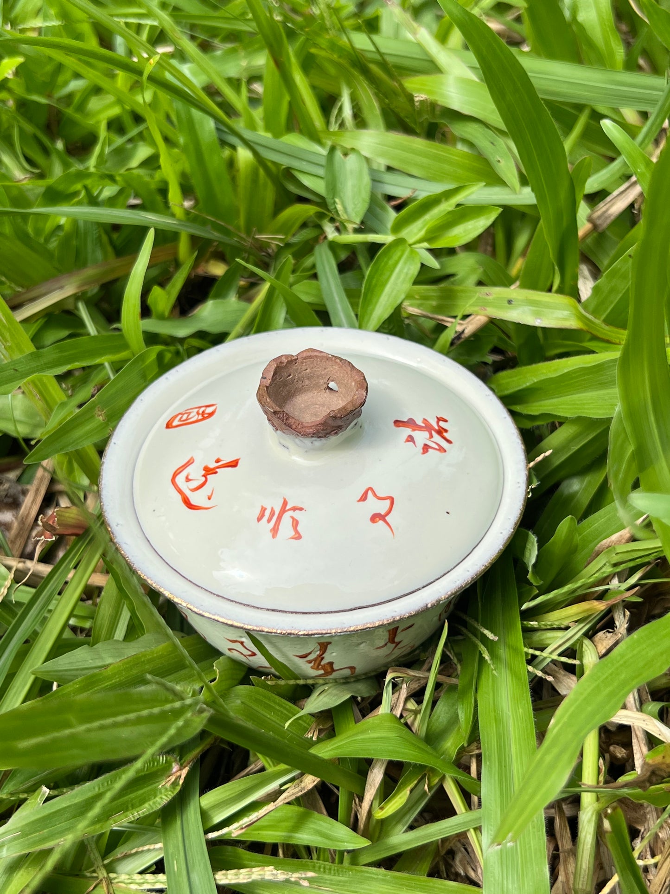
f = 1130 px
Say the depth of the clay knob seen at x=311, y=393. A rough figure will do. Tell me briefly.
Roughly 11 inches from the viewpoint.
How far from the clay knob seen at x=311, y=393 is the green grass blade seen at x=105, y=406? A rough figure will do. Tell me briefly.
3 inches
camera distance: the surface at x=220, y=484 less than the surface at x=457, y=216?
yes
Compute the depth of the green grass blade seen at x=105, y=406 in camera coordinates. A rough figure will do. Tell me briefly.
About 12 inches.
Need depth of the surface at x=474, y=484 from the camera. A rough figure will do. Tell me briefly.
11 inches, roughly.
Are the camera and the surface at x=232, y=442 separated by more than 20 inches?
no
